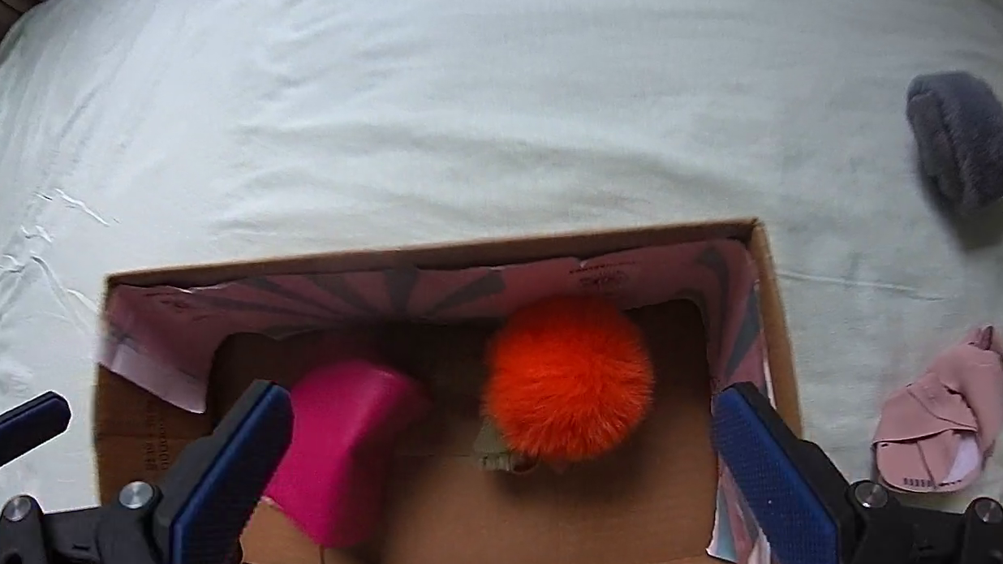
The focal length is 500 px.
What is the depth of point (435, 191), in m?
0.295
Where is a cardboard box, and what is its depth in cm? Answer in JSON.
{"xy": [596, 546], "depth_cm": 21.7}
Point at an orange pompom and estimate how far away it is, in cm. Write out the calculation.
Pixel: (569, 385)
Edges: (489, 376), (652, 382)
Size in pixels = sqrt((652 - 489)^2 + (382 - 376)^2) = 163 px
Physical size ≈ 6.7 cm
Depth = focal length * physical size / size in pixels = 500 * 6.7 / 163 = 20.6 cm
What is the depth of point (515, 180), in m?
0.287
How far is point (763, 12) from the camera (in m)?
0.293
